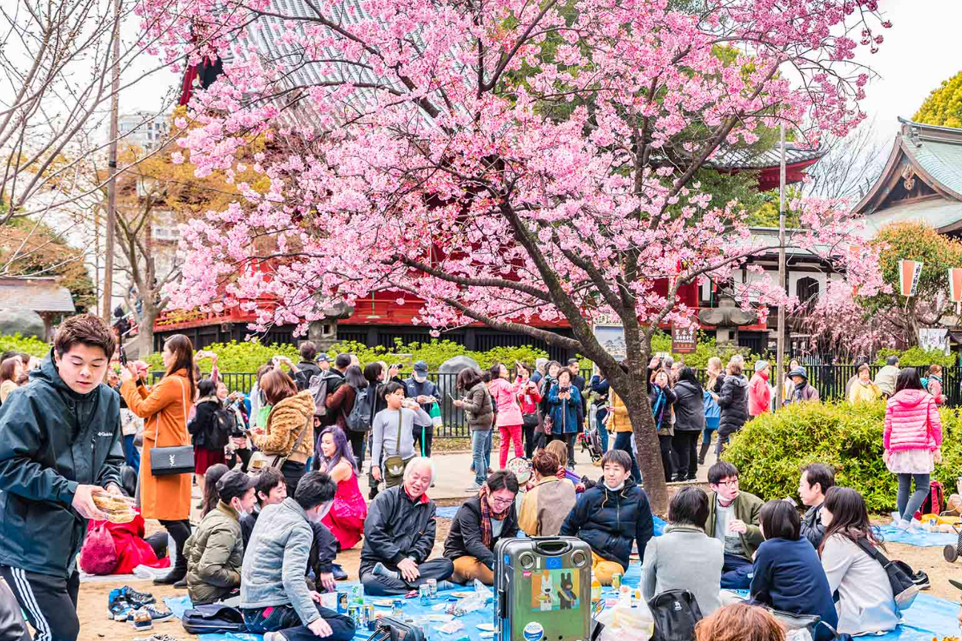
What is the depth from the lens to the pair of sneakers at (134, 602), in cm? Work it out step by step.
Edge pixels: (108, 602), (155, 602)
Actual size parallel to the image plane ≈ 31.8 cm
Size in pixels = 155 − 108 = 47 px
Focal length ≈ 950 px
Depth = focal length × actual size ÷ size in pixels = 950 × 31.8 ÷ 47 = 642.8 cm
